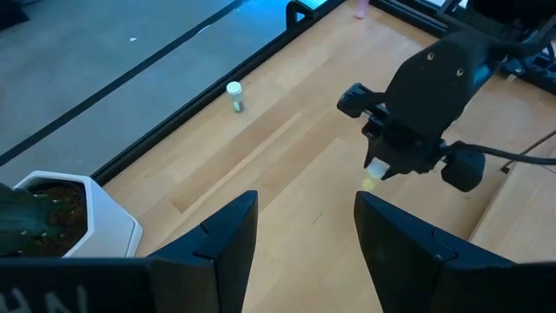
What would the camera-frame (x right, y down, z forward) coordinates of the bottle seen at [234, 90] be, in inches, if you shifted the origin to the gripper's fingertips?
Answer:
(-3.7, -5.6, 15.9)
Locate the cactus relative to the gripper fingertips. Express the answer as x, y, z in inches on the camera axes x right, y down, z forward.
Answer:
(-11.1, 1.3, 7.5)
